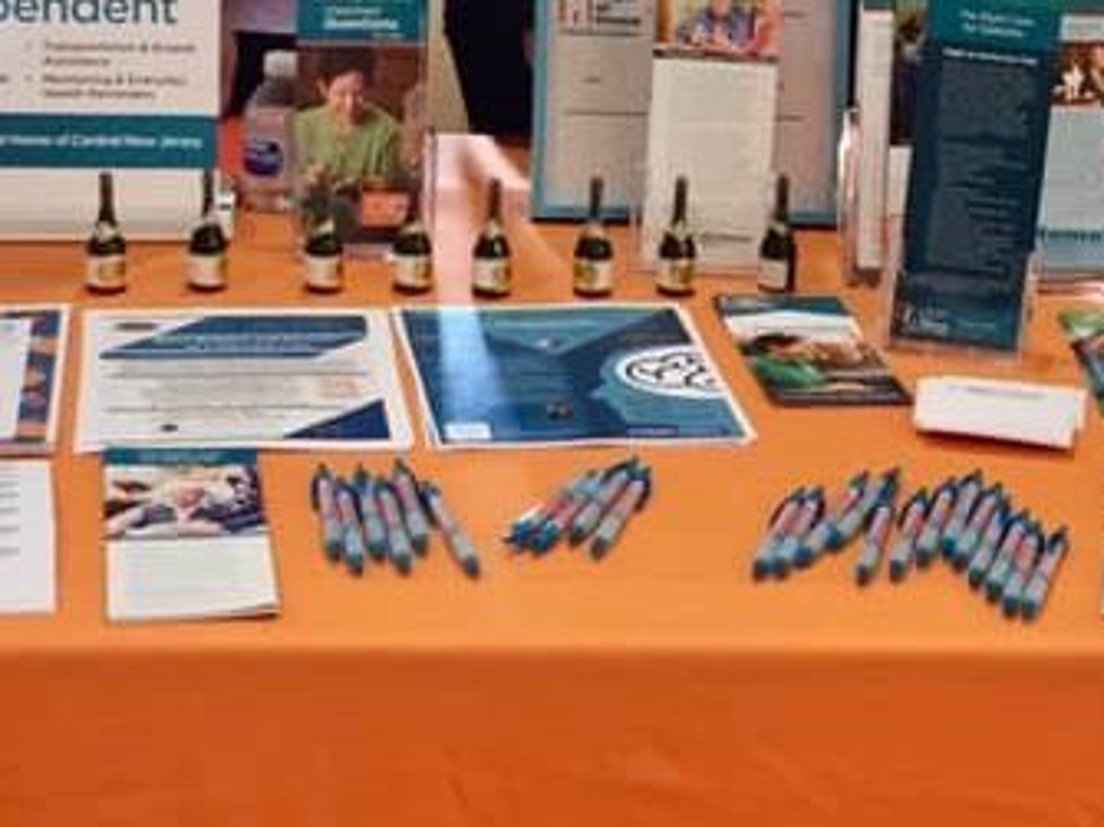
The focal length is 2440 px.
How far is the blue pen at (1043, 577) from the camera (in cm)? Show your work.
Edges: (1058, 525), (1020, 621)
Physical span parallel to the image plane ≈ 5.5 cm
Apparent span = sqrt((1058 - 1020)^2 + (621 - 525)^2) = 103 px
Depth = focal length * physical span / apparent span = 2440 * 5.5 / 103 = 130.3 cm
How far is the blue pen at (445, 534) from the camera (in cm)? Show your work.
Edges: (413, 475), (478, 578)
Physical span parallel to the image plane ≈ 6.5 cm
Apparent span = sqrt((478 - 413)^2 + (578 - 475)^2) = 122 px
Depth = focal length * physical span / apparent span = 2440 * 6.5 / 122 = 130.0 cm
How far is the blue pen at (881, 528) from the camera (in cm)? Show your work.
Edges: (896, 469), (863, 586)
Physical span parallel to the image plane ≈ 6.6 cm
Apparent span = sqrt((896 - 863)^2 + (586 - 469)^2) = 122 px
Depth = focal length * physical span / apparent span = 2440 * 6.6 / 122 = 132.0 cm
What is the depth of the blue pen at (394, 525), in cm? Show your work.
Edges: (378, 476), (408, 575)
Physical span parallel to the image plane ≈ 5.6 cm
Apparent span = sqrt((408 - 378)^2 + (575 - 476)^2) = 103 px
Depth = focal length * physical span / apparent span = 2440 * 5.6 / 103 = 132.7 cm
